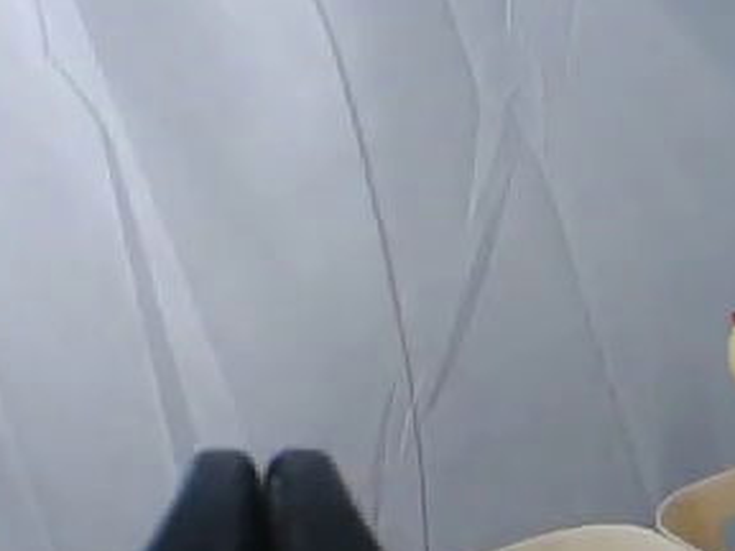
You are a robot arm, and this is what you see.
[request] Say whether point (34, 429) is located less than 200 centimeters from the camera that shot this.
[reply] yes
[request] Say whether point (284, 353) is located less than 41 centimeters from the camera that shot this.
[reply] no
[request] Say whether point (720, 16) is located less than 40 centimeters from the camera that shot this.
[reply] no
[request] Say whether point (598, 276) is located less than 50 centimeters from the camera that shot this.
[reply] no
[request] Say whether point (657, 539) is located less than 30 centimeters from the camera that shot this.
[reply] no
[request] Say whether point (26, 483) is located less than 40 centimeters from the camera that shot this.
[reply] no
